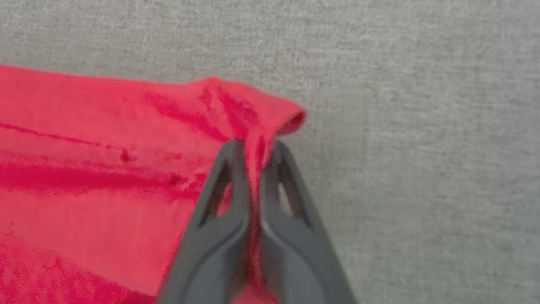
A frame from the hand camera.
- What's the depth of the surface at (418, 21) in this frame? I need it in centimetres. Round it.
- 18 cm
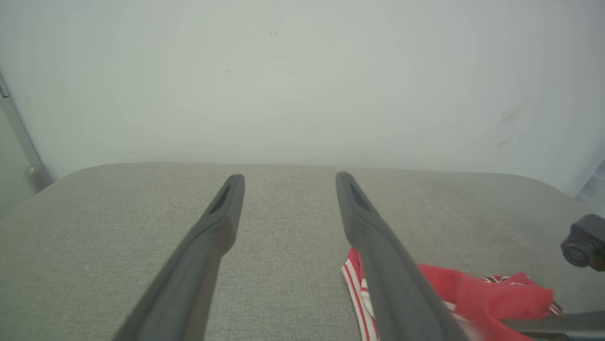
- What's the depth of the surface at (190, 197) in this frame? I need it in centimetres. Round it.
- 37 cm
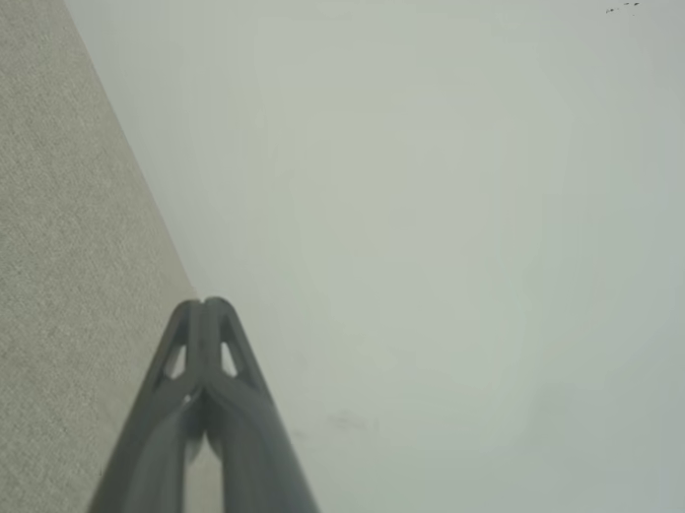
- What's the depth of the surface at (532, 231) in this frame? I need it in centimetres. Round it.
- 77 cm
